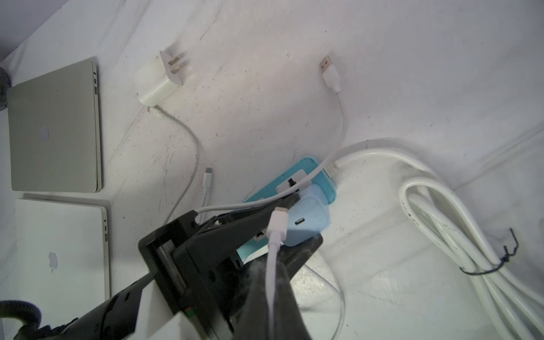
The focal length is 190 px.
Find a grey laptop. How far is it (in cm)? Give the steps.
Location: (51, 103)
Edges: (51, 72), (57, 191)
Span in the image = √((57 − 51)² + (191 − 72)²) = 119 px
Actual span ≈ 21.4 cm
Distance from the camera = focal length × actual span / span in the image = 190 × 21.4 / 119 = 34.2 cm
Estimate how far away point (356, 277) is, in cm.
19.9
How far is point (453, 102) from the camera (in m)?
0.17
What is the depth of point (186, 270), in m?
0.12
